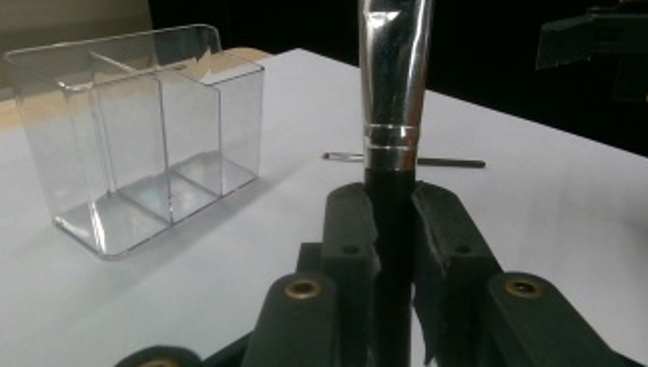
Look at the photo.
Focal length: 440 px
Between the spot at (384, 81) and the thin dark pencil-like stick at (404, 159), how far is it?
0.6 inches.
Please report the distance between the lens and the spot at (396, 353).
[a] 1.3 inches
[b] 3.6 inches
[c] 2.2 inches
b
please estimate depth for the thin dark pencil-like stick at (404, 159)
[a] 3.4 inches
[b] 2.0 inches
a
